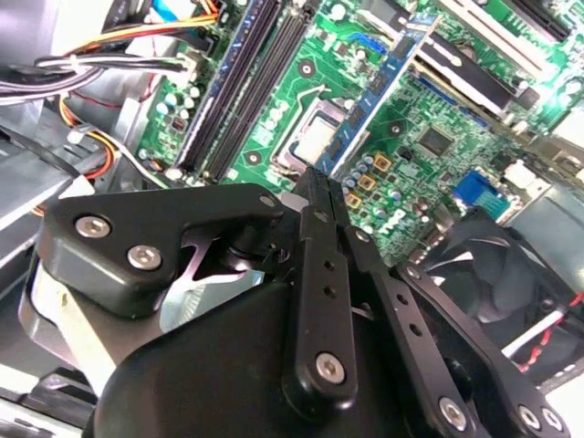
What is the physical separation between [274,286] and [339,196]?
7.6 cm

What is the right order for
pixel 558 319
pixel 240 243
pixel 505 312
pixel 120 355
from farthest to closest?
pixel 505 312, pixel 558 319, pixel 240 243, pixel 120 355

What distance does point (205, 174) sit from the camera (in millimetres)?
279

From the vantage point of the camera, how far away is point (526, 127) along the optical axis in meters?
0.19

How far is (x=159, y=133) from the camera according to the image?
0.27m

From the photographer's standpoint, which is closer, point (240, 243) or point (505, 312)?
point (240, 243)

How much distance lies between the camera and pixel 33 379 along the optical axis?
0.23 meters

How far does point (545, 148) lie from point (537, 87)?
68mm

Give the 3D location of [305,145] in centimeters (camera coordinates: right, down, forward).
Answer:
(1.0, -5.1, 26.2)

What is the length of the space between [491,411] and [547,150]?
0.17 metres

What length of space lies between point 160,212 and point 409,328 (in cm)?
6.7

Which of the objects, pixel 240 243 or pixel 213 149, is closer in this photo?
pixel 240 243

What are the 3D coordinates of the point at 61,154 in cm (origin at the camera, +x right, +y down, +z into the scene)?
(-15.4, -4.1, 24.0)

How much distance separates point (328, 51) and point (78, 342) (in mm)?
222

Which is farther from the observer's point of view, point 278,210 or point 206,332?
point 278,210

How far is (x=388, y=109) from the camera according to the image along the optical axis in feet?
0.82

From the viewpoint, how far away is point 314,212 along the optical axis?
0.13 meters

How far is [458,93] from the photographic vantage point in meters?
0.18

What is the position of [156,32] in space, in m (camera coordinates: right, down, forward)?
(-0.073, -0.099, 0.194)

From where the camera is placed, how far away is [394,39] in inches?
6.62

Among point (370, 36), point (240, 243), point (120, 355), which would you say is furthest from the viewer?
point (370, 36)

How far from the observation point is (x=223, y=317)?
74 mm

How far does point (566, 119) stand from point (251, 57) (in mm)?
218
